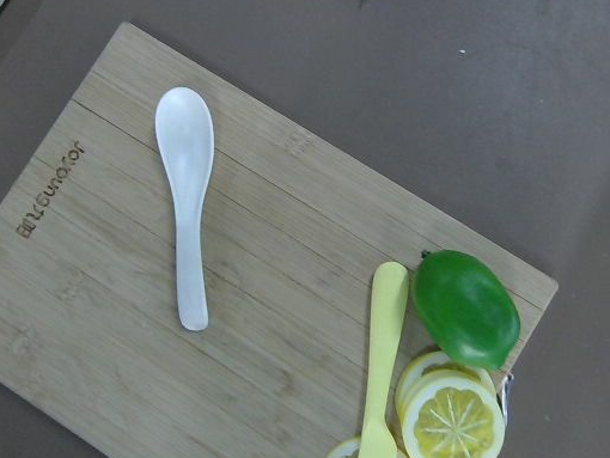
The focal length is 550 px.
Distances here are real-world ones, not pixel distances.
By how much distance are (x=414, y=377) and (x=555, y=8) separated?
0.26 meters

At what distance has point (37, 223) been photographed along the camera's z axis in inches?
14.24

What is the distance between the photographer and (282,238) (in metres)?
0.35

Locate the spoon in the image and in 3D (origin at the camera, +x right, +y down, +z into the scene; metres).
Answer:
(185,201), at (-0.073, -0.017, 0.341)

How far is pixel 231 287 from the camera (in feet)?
1.15

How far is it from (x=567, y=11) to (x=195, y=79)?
0.834ft

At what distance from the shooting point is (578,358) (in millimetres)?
347

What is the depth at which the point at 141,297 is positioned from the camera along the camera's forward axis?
0.35 m

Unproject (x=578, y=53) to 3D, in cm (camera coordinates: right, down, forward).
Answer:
(18.3, -11.8, 36.1)

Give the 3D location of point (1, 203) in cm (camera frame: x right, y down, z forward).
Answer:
(-19.6, -1.6, 36.4)

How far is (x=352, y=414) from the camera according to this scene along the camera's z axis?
339 millimetres

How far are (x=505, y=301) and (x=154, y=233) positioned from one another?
0.21 metres

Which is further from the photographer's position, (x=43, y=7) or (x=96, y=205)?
(x=43, y=7)

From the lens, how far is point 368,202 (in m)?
0.35

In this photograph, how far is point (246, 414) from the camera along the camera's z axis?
34.4 cm

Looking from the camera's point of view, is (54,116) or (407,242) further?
(54,116)

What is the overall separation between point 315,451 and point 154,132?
0.735 ft

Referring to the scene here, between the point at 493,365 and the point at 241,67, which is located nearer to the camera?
the point at 493,365
